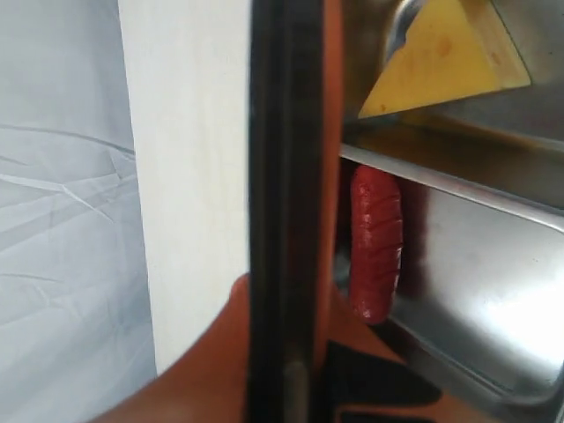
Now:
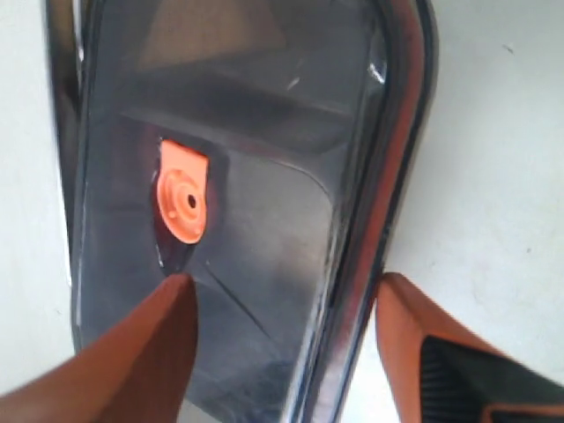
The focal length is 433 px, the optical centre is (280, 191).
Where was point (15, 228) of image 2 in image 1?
[215, 241]
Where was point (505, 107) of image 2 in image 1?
out of view
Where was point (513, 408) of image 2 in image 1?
on the gripper
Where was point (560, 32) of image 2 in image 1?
out of view
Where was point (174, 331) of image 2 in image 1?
on the gripper
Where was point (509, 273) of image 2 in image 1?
out of view
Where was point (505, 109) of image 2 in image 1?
out of view
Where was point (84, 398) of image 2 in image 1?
on the gripper
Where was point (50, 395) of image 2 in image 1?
on the gripper
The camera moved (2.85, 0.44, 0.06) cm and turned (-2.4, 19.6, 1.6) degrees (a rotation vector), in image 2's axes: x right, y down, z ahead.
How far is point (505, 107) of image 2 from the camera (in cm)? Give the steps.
Same point in image 1: out of view, so can't triangulate
Estimated depth: about 16.5 cm
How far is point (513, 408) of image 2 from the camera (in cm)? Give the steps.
Same point in image 1: it moves with the camera, so can't triangulate
Estimated depth: about 6.1 cm
